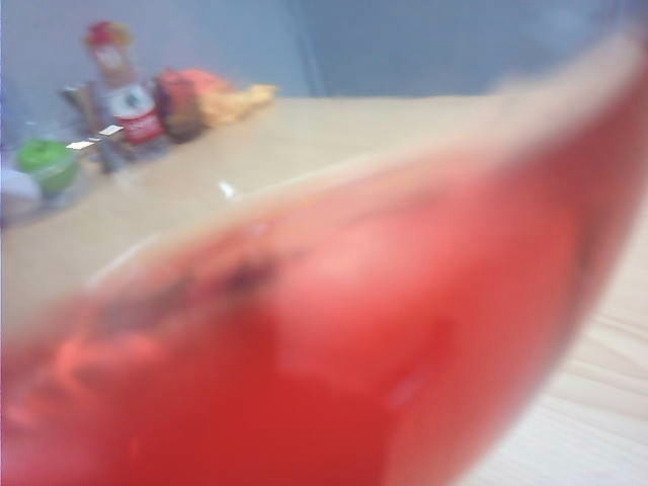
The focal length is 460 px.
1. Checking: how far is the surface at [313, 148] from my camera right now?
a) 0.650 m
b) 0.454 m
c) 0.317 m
a) 0.650 m
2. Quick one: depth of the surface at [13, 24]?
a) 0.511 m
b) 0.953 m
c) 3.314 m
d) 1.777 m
b) 0.953 m
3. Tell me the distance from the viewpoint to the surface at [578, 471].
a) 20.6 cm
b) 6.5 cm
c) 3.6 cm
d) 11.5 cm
a) 20.6 cm
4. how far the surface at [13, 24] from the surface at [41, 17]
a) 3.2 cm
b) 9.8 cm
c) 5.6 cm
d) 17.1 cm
c) 5.6 cm
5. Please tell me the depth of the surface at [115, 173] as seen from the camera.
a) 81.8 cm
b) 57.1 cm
a) 81.8 cm
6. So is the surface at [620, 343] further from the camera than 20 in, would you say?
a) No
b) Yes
a) No
